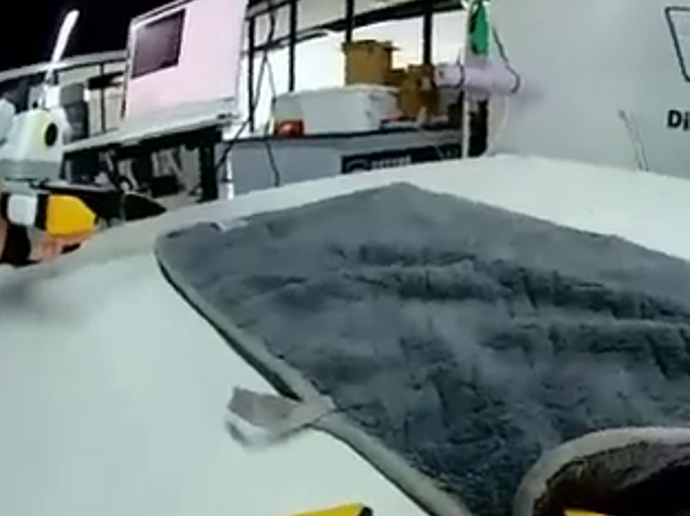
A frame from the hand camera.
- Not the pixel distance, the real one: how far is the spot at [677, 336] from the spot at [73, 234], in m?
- 0.380 m.
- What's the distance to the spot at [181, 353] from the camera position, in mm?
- 239 mm.
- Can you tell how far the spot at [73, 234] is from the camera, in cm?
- 30.1 cm.
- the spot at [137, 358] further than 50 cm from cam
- No.
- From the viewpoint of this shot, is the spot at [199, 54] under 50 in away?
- Yes.
